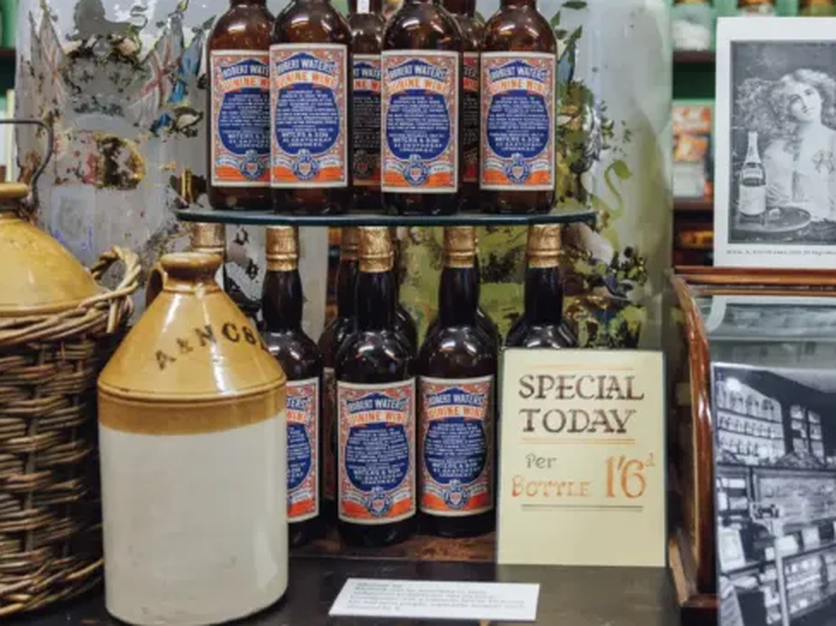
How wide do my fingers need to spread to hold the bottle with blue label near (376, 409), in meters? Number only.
0.07
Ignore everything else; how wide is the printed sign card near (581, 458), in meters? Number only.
0.15
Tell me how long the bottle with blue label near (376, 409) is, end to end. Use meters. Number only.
0.29
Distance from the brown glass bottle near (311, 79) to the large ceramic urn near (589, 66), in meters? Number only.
0.36
